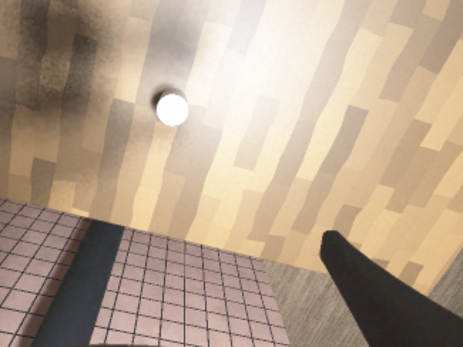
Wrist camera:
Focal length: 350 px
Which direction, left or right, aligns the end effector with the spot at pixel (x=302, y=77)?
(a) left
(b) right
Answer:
b
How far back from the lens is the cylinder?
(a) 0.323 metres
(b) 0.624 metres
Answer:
a
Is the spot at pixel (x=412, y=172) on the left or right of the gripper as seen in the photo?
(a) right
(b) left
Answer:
a
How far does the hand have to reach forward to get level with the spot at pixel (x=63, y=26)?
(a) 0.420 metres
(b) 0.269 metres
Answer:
b
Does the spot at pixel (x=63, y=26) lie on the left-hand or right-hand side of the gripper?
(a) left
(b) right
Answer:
a
